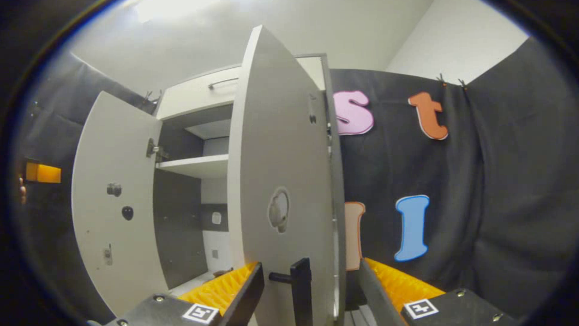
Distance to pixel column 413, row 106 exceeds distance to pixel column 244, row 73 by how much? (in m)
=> 0.534 meters
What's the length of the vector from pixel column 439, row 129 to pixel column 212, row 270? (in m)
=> 1.194 meters
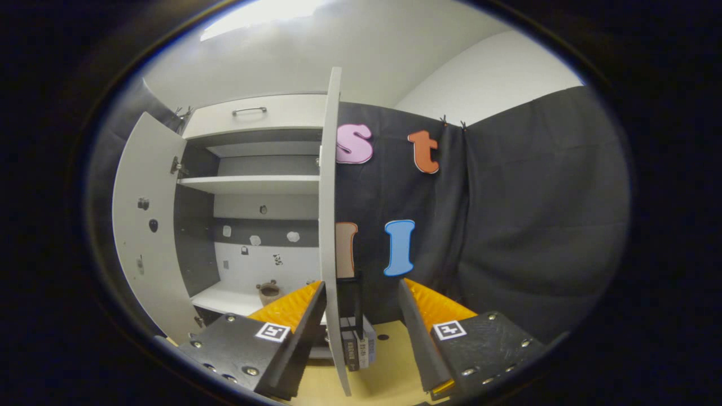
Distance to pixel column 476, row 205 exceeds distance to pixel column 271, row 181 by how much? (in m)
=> 0.415 meters
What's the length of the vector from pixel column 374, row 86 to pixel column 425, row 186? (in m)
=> 2.000 meters
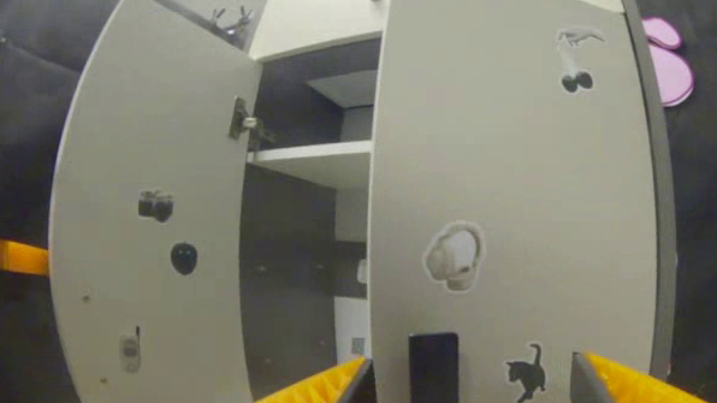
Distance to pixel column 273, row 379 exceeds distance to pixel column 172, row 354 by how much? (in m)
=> 0.160 meters
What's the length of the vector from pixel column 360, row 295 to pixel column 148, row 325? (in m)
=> 0.419 meters
